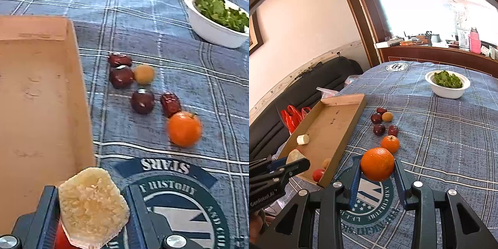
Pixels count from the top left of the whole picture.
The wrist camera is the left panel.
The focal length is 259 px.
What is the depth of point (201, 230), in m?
0.199
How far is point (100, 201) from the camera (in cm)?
10.1
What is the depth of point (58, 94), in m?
0.281
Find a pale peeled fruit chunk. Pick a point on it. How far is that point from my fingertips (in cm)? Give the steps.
Where the fingertips would meet: at (90, 193), depth ~ 13.1 cm
Pale peeled fruit chunk: at (93, 214), depth ~ 9.9 cm
Ahead = object depth - fingertip depth = 9.9 - 13.1 = -3.2 cm
Right of the fingertips ~ 0.1 cm
Down from the fingertips ~ 0.0 cm
Total distance = sqrt(ahead**2 + right**2 + down**2) = sqrt((-3.2)**2 + 0.1**2 + 0.0**2) = 3.2 cm
